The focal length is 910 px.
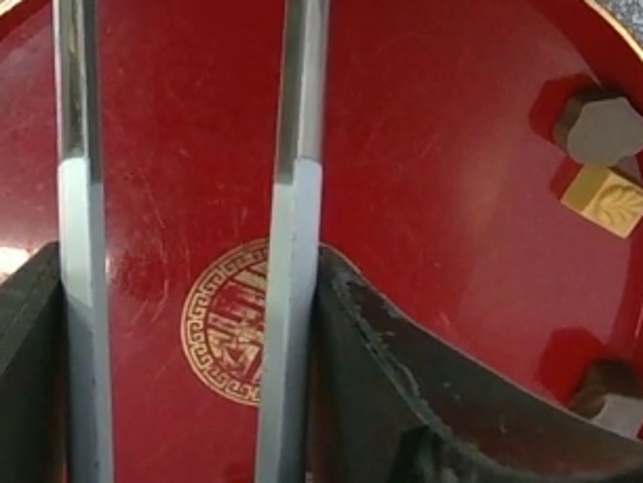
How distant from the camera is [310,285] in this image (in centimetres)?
12.4

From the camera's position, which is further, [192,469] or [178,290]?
[192,469]

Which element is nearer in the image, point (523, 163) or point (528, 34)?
point (528, 34)

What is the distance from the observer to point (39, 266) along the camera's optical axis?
0.126 m

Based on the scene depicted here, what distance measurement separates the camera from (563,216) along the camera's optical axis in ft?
1.126

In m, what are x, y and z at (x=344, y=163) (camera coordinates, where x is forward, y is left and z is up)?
(0.317, -0.007, 0.027)

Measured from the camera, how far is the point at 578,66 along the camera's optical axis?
0.316 meters

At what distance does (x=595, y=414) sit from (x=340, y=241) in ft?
0.381

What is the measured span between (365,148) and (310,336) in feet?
0.649

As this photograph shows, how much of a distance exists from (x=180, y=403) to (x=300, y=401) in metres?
0.228

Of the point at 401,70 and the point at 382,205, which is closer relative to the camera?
the point at 401,70

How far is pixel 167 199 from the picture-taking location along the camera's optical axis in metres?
0.308

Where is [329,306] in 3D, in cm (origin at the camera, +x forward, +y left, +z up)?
(11.6, -0.1, -0.8)

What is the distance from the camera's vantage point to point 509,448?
7.3 cm

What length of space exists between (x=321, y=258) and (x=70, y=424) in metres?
0.042

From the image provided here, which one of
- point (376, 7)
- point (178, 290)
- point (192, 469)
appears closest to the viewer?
point (376, 7)

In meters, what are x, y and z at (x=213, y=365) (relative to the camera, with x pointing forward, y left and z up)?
(0.339, 0.040, -0.045)

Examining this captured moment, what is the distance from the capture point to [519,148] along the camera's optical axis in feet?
1.075

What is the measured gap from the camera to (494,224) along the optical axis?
1.113ft

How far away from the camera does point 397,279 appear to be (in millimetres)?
340

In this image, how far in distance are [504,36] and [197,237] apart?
124 millimetres

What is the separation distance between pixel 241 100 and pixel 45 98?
64 millimetres

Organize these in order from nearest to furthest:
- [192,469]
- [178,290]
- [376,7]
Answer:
[376,7]
[178,290]
[192,469]
